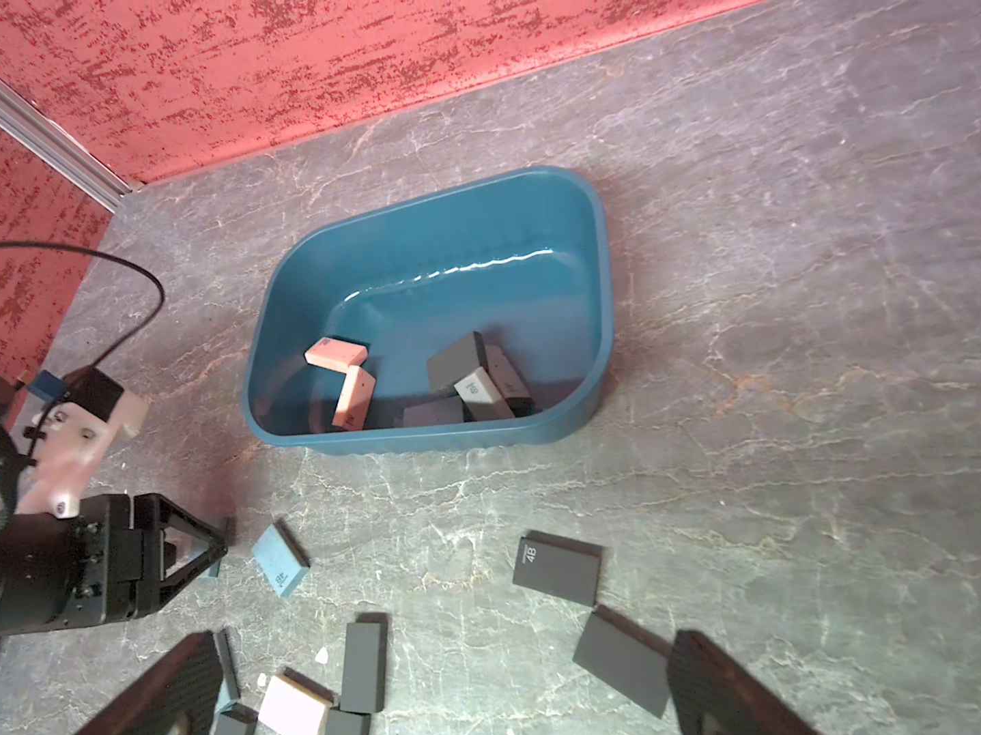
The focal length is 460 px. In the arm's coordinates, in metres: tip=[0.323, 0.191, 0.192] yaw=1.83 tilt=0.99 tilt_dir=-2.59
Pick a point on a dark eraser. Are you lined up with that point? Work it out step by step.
Dark eraser: at (365, 635)
Spot straight below the gripper: (578, 654)
Gap right in the picture ≈ -0.126 m
Gap up in the picture ≈ 0.008 m
Picture right, in the arm's axes = (cos(yaw), sin(yaw)) = (cos(1.83), sin(1.83)) = (-0.256, 0.967)
Picture up, in the arm's axes = (-sin(yaw), cos(yaw)) = (-0.967, -0.256)
Move = gap right * picture right + gap up * picture up = -0.126 * (-0.256, 0.967) + 0.008 * (-0.967, -0.256) = (0.025, -0.124) m
Target = tip + move = (0.323, 0.191) + (0.025, -0.124) = (0.348, 0.067) m
Length of the move = sqrt(0.025^2 + (-0.124)^2) = 0.126 m
Lined up (within 0.02 m)? 0.126 >= 0.02, so no
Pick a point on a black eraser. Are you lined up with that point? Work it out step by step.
Black eraser: at (620, 655)
Spot straight below the gripper: (578, 654)
Gap right in the picture ≈ 0.021 m
Gap up in the picture ≈ 0.000 m
Picture right, in the arm's axes = (cos(yaw), sin(yaw)) = (cos(1.83), sin(1.83)) = (-0.256, 0.967)
Picture up, in the arm's axes = (-sin(yaw), cos(yaw)) = (-0.967, -0.256)
Move = gap right * picture right + gap up * picture up = 0.021 * (-0.256, 0.967) + 0.000 * (-0.967, -0.256) = (-0.005, 0.020) m
Target = tip + move = (0.323, 0.191) + (-0.005, 0.020) = (0.318, 0.211) m
Length of the move = sqrt((-0.005)^2 + 0.020^2) = 0.021 m
Lined up (within 0.02 m)? 0.021 >= 0.02, so no
